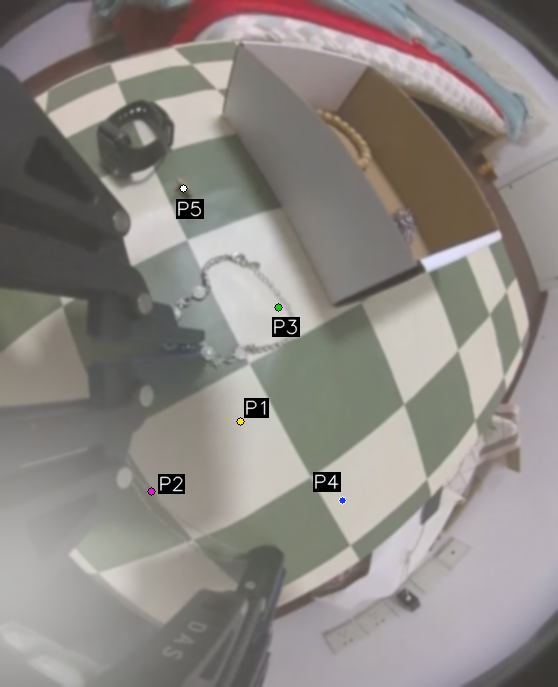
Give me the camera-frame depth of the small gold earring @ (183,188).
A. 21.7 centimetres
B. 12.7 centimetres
B
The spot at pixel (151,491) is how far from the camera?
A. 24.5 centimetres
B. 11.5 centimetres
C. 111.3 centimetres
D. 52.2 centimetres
B
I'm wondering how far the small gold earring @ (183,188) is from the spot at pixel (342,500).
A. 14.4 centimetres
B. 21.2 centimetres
B
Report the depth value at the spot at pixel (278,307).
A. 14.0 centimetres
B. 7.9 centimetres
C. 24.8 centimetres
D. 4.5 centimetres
A
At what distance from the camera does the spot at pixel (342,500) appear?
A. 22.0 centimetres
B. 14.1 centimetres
B
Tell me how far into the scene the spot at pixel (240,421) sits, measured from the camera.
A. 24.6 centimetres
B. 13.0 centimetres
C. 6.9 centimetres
B
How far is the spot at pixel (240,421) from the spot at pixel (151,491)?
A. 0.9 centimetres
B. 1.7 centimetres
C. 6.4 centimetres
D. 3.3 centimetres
C
